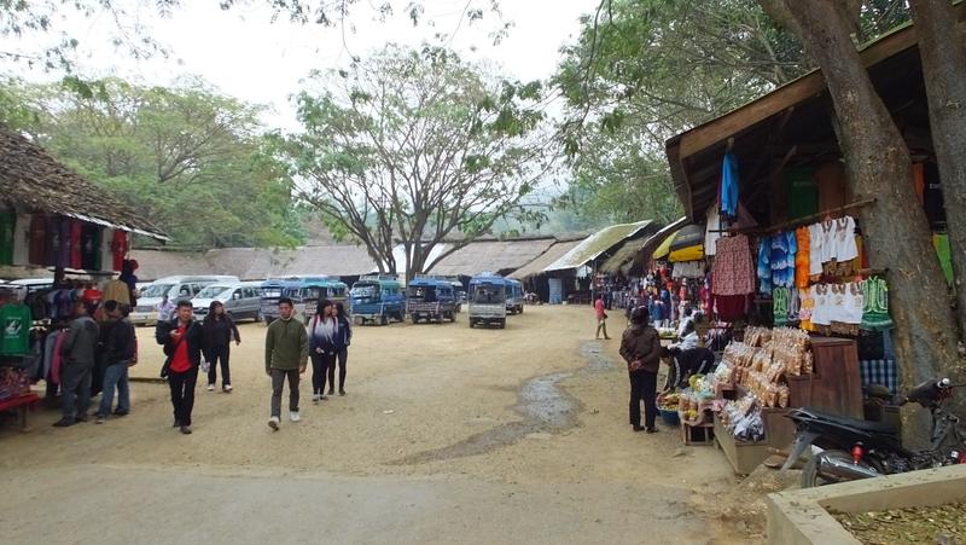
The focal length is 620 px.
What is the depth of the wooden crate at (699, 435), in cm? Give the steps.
Edge pixels: (681, 434), (714, 434)
Real size: about 36.5 cm
Size in the image = 714 - 681 = 33 px
Depth = focal length * real size / size in the image = 620 * 36.5 / 33 = 685.8 cm
